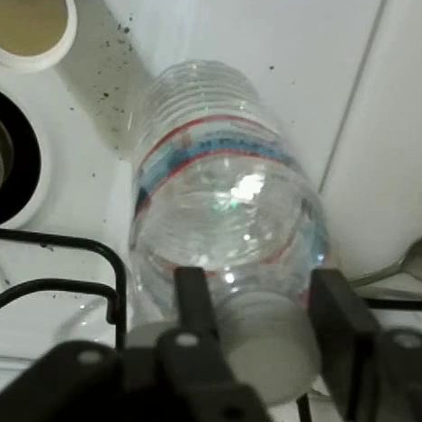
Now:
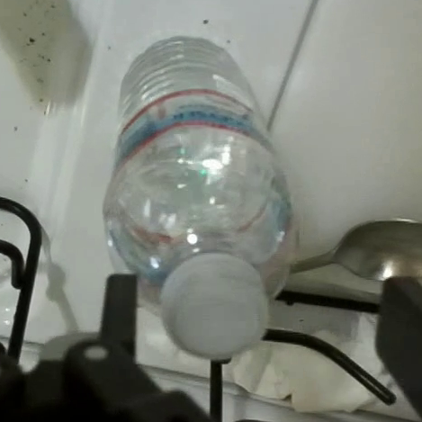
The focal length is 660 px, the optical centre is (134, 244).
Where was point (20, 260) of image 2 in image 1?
[115, 299]
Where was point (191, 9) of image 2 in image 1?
[258, 57]
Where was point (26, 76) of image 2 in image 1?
[102, 128]
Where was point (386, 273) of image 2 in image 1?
out of view
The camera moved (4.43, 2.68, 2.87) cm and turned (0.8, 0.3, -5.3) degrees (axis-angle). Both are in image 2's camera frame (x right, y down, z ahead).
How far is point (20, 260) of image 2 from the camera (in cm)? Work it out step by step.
Match in image 1: (115, 299)
Lens distortion: small
With the camera's turn undone = (115, 299) rotated by (-0.8, -0.3, 5.3) degrees = (106, 306)
Shift in x = 106 - 20 = 86 px
Pixels from centre = 106 - 134 = -28 px
Depth = (focal length × move right - pixels from centre × move ahead) / shift = (660 × 4.43 - (-28) × 2.87) / 86 = (2923.8 - (-80.36)) / 86 = 3004.16 / 86 = 34.9 cm
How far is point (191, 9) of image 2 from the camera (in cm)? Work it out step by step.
Match in image 1: (258, 57)
Lens distortion: small
With the camera's turn undone = (258, 57) rotated by (-0.8, -0.3, 5.3) degrees = (270, 79)
Shift in x = 270 - 191 = 79 px
Pixels from centre = 270 - 134 = 136 px
Depth = (focal length × move right - pixels from centre × move ahead) / shift = (660 × 4.43 - 136 × 2.87) / 79 = (2923.8 - 390.32) / 79 = 2533.48 / 79 = 32.1 cm
